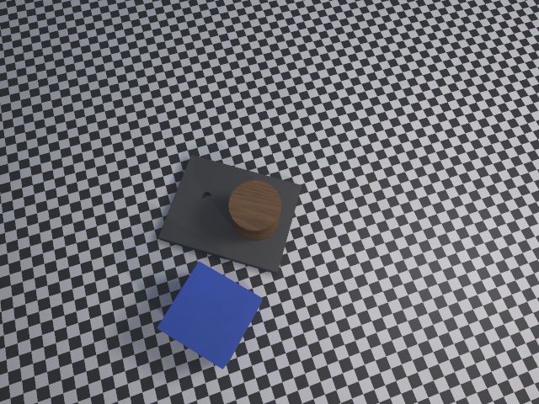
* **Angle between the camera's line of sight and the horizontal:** 71°
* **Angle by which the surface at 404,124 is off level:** 0°
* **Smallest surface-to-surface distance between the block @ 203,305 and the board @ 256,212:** 1.2 cm
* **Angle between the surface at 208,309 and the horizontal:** 0°
